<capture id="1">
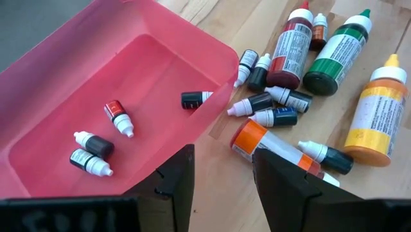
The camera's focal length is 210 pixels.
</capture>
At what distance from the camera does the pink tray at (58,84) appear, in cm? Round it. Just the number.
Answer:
27
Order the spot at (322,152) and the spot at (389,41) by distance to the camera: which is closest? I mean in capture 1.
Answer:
spot at (322,152)
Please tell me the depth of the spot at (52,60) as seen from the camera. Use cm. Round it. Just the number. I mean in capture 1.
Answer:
25
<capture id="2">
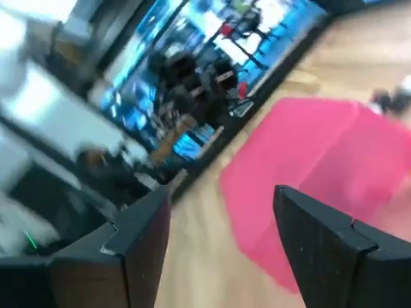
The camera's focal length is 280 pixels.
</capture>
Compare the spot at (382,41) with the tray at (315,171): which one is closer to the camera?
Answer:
tray at (315,171)
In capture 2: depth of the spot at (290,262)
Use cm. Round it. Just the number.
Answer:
10
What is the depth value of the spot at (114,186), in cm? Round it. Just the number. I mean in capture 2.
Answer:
82
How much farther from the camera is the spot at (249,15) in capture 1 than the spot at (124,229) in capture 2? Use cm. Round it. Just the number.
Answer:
21
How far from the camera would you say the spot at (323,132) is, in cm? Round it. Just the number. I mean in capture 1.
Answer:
21
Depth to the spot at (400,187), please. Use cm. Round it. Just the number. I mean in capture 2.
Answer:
27
